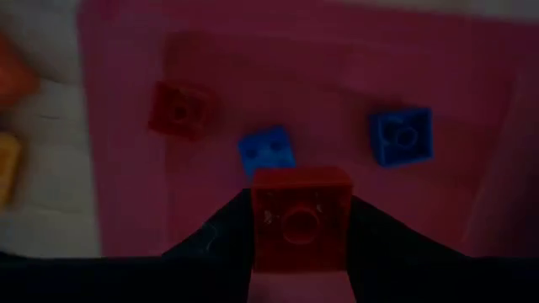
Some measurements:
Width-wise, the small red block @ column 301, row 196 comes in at 1.2 inches.
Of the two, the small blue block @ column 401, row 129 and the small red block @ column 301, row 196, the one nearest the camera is the small red block.
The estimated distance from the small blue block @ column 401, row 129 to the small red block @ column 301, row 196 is 4.6 inches.
